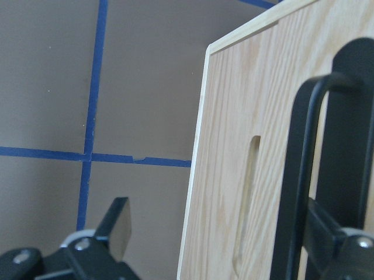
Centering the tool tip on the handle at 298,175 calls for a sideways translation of 4.0 centimeters right.
